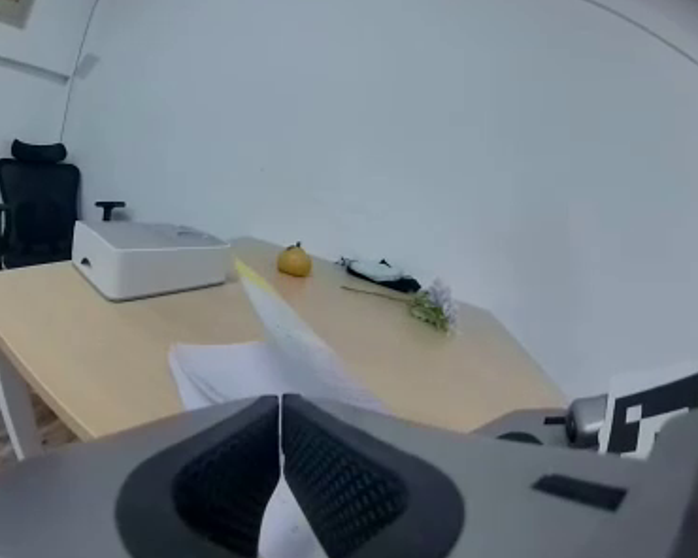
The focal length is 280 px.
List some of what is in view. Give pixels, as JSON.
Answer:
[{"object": "white leaf", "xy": [295, 534]}]

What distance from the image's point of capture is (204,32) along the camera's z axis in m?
0.95

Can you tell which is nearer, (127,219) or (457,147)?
(457,147)

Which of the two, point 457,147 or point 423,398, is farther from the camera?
point 457,147

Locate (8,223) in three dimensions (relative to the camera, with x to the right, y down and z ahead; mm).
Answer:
(-1744, -271, 800)

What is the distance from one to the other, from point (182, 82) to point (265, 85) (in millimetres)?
465

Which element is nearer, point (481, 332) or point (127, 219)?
point (481, 332)

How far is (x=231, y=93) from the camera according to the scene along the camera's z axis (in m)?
1.01

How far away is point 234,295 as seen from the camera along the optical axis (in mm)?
515

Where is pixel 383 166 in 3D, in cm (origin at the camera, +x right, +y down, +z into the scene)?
(13.8, -40.6, 101.8)

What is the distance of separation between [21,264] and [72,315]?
136.8 centimetres

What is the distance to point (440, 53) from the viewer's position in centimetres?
90.0

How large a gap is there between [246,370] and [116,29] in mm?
2128

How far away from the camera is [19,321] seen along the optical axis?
0.20 m

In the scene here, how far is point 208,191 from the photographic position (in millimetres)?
1117

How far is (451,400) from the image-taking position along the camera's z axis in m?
0.41

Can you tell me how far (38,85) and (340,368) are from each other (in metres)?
2.21

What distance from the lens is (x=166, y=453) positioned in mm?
55
